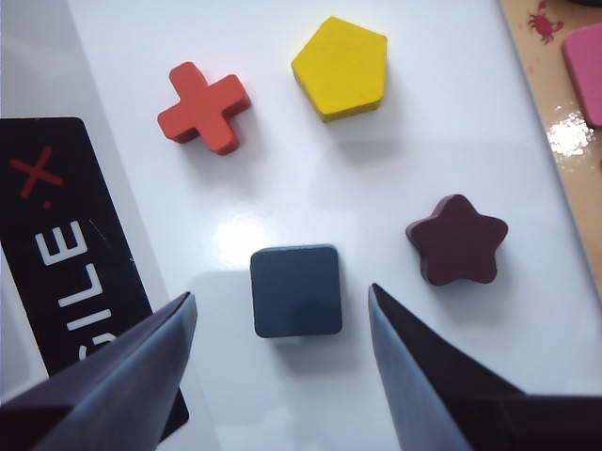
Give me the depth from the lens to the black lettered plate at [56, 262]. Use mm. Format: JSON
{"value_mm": 217}
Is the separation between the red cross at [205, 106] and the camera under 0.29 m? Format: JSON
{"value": true}
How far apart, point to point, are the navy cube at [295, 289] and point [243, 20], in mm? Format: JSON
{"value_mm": 108}
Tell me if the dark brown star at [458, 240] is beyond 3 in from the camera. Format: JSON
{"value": true}
